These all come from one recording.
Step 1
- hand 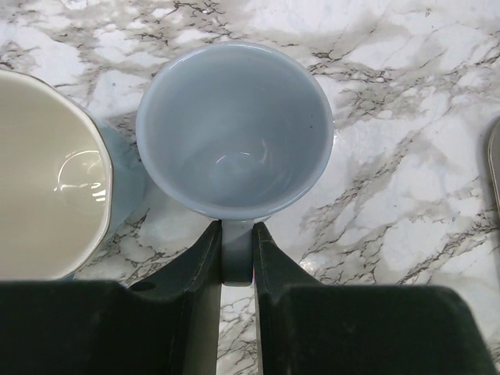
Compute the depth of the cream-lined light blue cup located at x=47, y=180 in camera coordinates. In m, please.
0.211 m
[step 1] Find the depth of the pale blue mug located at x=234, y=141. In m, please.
0.173 m
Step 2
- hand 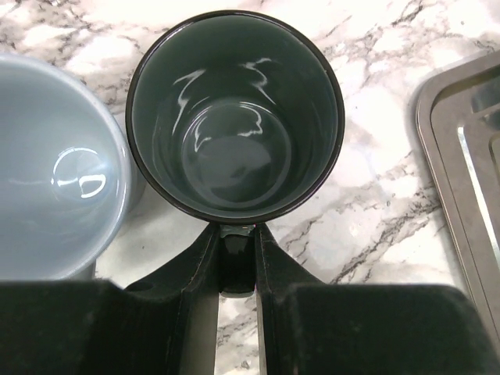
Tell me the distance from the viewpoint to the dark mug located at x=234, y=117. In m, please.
0.170 m
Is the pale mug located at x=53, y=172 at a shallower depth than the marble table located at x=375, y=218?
yes
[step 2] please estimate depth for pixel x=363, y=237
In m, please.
0.238 m
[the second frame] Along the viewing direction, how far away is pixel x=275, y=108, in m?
0.168 m
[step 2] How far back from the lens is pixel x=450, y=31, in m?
0.242 m
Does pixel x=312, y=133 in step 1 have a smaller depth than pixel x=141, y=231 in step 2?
yes
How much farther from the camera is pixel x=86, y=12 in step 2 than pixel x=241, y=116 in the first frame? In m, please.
0.034 m
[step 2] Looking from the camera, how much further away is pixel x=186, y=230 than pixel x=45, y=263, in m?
0.093 m
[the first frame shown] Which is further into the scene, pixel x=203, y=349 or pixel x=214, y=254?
pixel x=214, y=254
